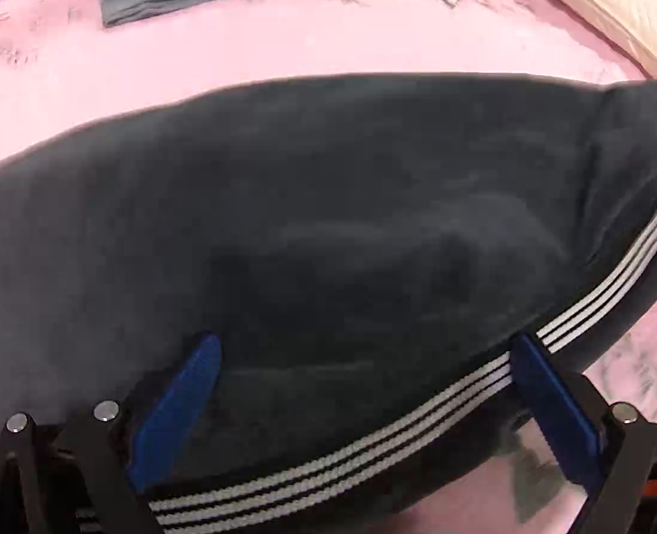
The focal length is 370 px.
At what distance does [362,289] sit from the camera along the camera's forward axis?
0.396 feet

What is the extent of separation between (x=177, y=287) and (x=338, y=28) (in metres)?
0.301

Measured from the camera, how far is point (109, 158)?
0.138 m

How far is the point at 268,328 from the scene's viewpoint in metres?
0.118

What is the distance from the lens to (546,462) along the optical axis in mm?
101

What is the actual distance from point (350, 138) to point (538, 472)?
0.147m

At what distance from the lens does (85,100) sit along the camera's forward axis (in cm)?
22.4

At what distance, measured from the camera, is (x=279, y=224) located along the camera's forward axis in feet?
0.426

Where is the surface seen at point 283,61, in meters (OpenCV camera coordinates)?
(-0.039, -0.162, 0.258)

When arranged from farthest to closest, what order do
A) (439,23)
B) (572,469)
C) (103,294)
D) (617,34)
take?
(617,34) > (439,23) > (103,294) > (572,469)

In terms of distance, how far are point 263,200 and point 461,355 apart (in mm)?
87

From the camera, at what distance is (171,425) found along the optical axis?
0.078 m

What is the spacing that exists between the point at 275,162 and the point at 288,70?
15.8 centimetres

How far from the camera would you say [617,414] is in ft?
0.191

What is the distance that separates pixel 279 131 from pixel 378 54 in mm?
194

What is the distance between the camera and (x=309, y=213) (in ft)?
0.433

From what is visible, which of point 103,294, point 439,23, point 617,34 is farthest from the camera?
point 617,34

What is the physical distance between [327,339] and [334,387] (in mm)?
16

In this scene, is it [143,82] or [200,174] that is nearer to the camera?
[200,174]

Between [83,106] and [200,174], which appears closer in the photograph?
[200,174]

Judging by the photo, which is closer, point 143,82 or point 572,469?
point 572,469

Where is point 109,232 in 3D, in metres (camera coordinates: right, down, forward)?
(-0.088, -0.012, 0.127)

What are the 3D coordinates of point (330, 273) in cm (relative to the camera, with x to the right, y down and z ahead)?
(0.1, 0.2, 12.3)
